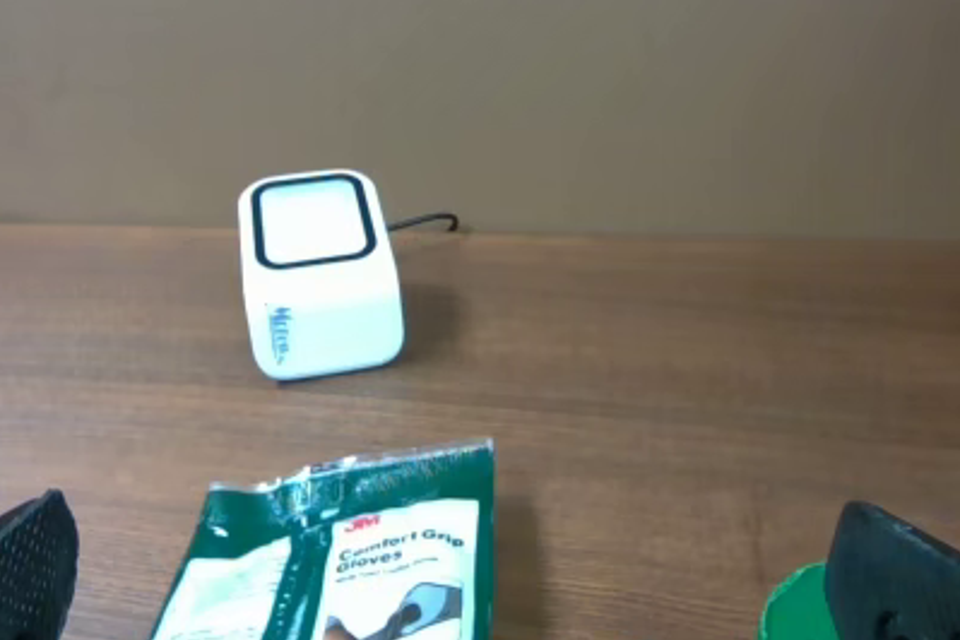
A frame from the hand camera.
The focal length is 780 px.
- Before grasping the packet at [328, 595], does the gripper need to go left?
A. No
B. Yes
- B.
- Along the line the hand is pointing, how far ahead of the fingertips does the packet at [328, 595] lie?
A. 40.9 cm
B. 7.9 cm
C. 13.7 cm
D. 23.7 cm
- C.
